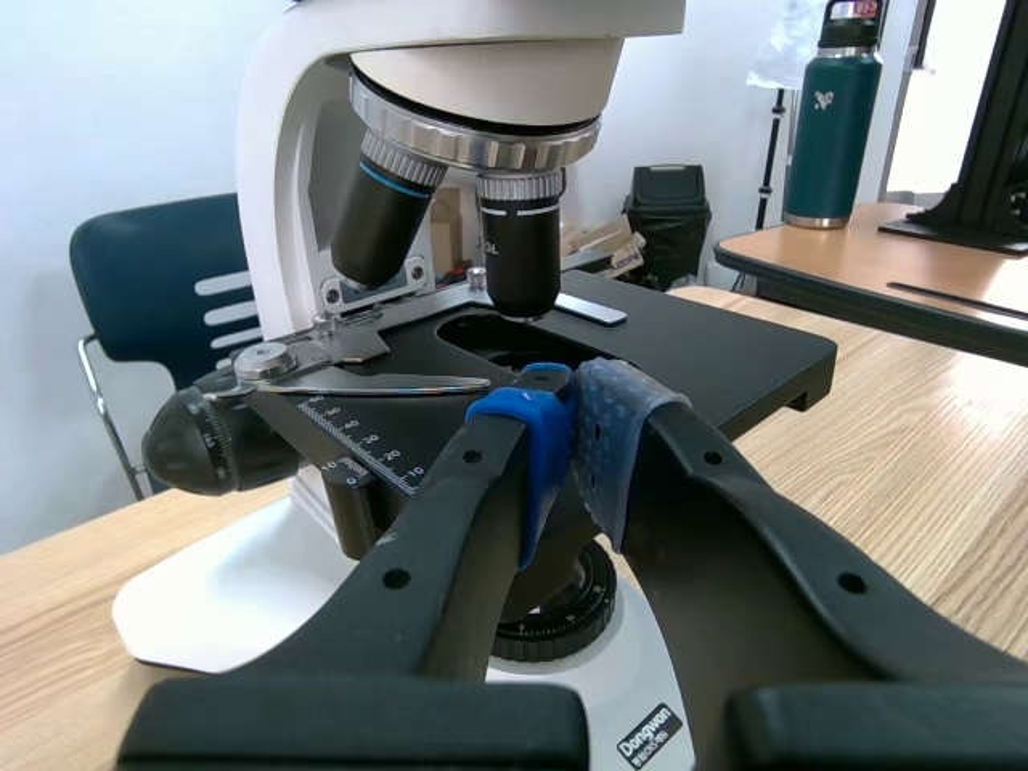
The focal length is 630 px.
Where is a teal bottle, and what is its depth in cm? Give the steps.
Pixel: (844, 73)
Edge pixels: (801, 107), (870, 118)
Span in the image = sqrt((870 - 801)^2 + (118 - 107)^2) = 70 px
True span ≈ 9.7 cm
Distance from the camera = focal length * true span / span in the image = 630 * 9.7 / 70 = 87.3 cm
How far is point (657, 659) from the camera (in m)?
0.231
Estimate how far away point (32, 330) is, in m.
0.968
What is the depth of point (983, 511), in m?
0.384
